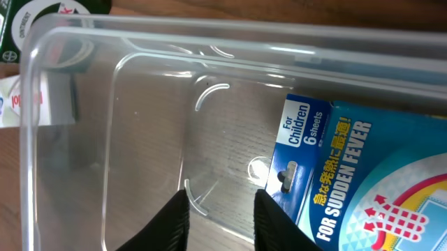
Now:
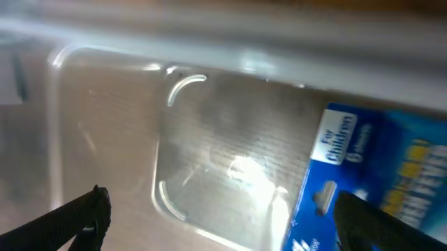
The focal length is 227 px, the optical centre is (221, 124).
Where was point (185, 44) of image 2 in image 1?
[211, 58]
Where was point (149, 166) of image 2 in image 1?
[177, 166]
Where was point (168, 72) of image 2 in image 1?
[198, 80]
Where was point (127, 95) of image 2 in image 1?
[160, 103]
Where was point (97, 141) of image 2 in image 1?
[132, 144]
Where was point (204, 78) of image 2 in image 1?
[227, 86]
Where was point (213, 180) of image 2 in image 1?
[233, 178]
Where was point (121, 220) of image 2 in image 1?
hidden
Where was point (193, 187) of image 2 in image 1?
[216, 184]
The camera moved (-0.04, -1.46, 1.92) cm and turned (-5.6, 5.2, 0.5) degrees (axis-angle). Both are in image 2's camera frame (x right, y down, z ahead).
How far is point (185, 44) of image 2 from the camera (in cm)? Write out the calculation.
In image 1: (211, 58)
Lens distortion: small
With the camera's turn undone = (211, 58) rotated by (5.6, -5.2, -0.5) degrees = (189, 33)
Shift in y = 33 - 44 = -11 px
Pixels from centre = 33 - 124 = -91 px
Depth = (focal length × move down - pixels from centre × move ahead) / shift = (227 × (-1.46) - (-91) × 1.92) / (-11) = (-331.42 - (-174.72)) / (-11) = -156.7 / (-11) = 14.2 cm
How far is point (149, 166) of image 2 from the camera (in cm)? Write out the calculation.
In image 1: (177, 166)
Lens distortion: small
With the camera's turn undone = (177, 166) rotated by (5.6, -5.2, -0.5) degrees = (156, 145)
Shift in y = 145 - 166 = -21 px
Pixels from centre = 145 - 124 = 21 px
Depth = (focal length × move down - pixels from centre × move ahead) / shift = (227 × (-1.46) - 21 × 1.92) / (-21) = (-331.42 - 40.32) / (-21) = -371.74 / (-21) = 17.7 cm
